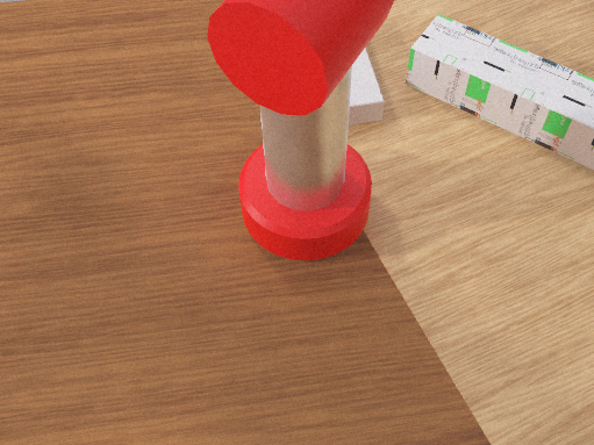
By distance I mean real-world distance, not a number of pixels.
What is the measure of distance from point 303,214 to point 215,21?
0.154m

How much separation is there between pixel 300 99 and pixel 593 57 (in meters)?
0.339

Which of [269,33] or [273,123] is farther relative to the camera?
[273,123]

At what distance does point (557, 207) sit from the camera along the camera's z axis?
1.652ft

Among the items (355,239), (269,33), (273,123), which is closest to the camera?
(269,33)

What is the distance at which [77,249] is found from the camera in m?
0.492

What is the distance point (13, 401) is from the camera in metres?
0.435

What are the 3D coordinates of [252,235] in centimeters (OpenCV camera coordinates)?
(-2.9, 0.9, 48.6)

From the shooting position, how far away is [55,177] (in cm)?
52.5

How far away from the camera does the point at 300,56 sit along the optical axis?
331mm

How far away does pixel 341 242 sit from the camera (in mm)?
472

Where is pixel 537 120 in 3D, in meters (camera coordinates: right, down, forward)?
(0.173, -0.073, 0.517)

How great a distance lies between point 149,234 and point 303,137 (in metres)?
0.151

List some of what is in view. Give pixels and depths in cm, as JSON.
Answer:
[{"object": "box", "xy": [536, 99], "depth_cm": 50.7}]

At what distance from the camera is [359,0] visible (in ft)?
1.129

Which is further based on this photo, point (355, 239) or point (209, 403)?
point (355, 239)

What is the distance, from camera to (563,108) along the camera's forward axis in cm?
50.2

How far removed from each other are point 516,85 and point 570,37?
12.1 centimetres
